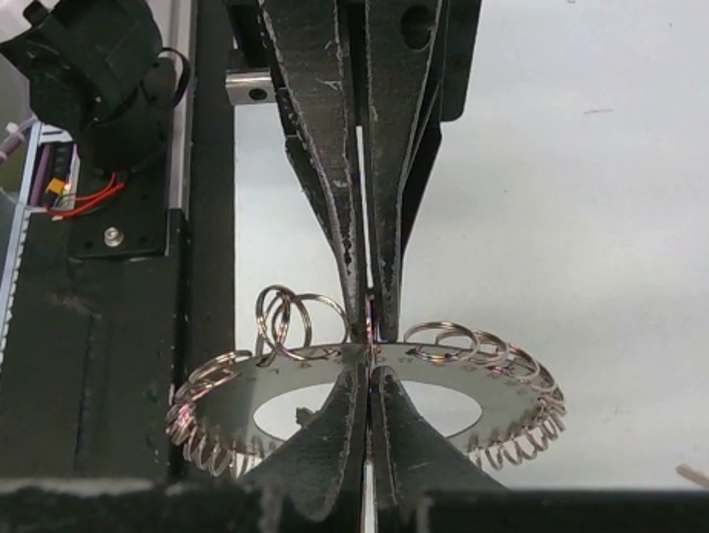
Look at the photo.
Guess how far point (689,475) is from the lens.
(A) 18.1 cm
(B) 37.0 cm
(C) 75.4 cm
(B)
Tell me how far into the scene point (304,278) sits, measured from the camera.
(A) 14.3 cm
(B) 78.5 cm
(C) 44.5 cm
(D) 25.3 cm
(C)
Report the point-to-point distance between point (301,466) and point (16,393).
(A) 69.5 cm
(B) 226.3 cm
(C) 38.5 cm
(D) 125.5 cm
(C)
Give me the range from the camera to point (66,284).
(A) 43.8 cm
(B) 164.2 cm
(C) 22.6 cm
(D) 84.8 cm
(A)
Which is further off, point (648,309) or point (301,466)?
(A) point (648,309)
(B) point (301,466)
(A)
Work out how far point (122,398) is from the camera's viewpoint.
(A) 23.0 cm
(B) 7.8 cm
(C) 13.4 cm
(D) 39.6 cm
(D)
